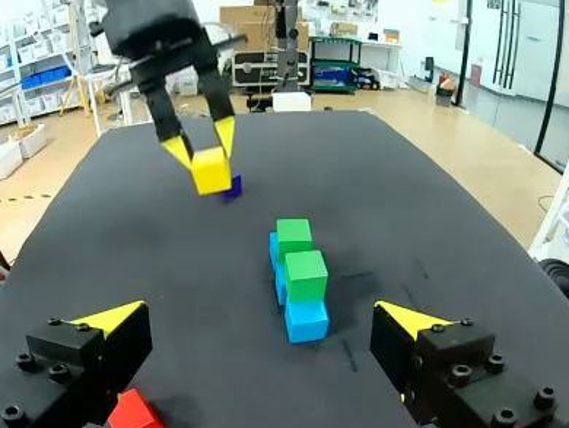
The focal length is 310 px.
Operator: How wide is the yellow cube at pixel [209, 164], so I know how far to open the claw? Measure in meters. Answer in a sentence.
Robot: Side to side, the width of the yellow cube at pixel [209, 164] is about 0.033 meters.
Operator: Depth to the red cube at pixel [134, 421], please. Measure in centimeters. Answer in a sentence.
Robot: Relative to the camera, the red cube at pixel [134, 421] sits at a depth of 14.7 centimeters.
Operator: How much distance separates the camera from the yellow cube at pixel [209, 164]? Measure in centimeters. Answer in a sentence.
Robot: The distance from the camera to the yellow cube at pixel [209, 164] is 26.4 centimeters.
